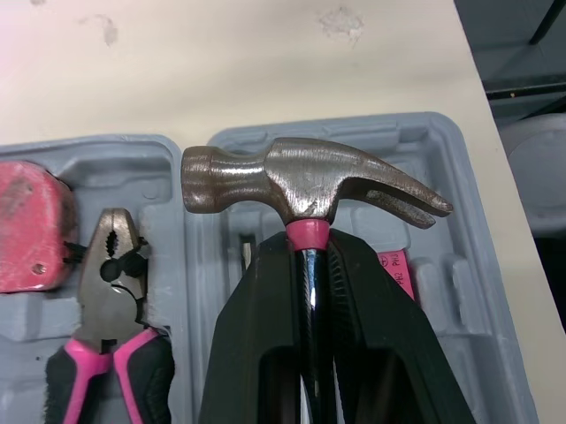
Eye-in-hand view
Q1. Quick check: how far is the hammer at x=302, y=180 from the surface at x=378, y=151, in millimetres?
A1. 88

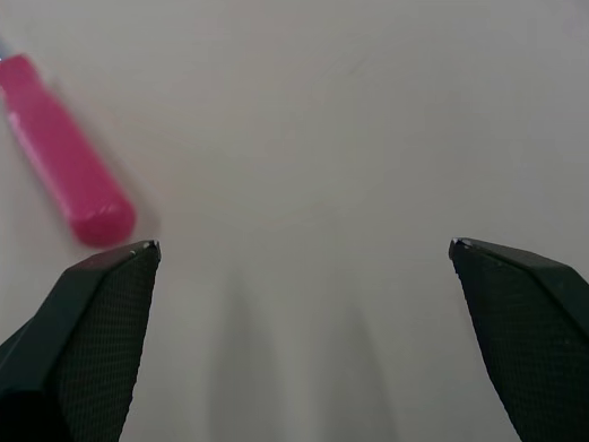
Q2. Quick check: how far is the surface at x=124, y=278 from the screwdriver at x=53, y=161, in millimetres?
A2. 88

